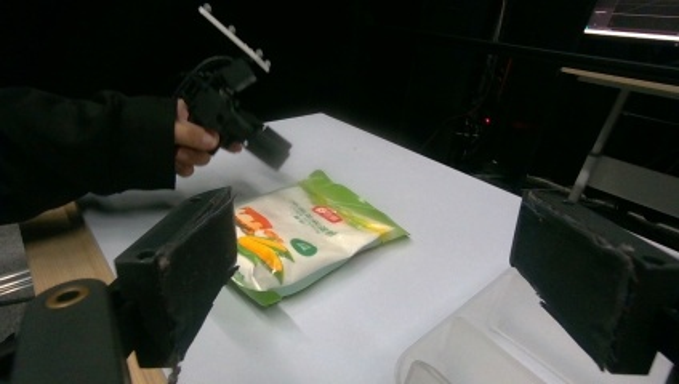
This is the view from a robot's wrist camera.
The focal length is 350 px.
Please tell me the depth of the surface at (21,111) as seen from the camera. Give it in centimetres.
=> 29 cm.
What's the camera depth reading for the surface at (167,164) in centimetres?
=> 35 cm.
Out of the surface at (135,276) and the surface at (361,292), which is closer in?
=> The surface at (135,276).
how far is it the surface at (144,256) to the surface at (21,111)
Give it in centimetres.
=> 34 cm.
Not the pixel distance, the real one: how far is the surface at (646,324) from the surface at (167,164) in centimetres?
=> 37 cm.
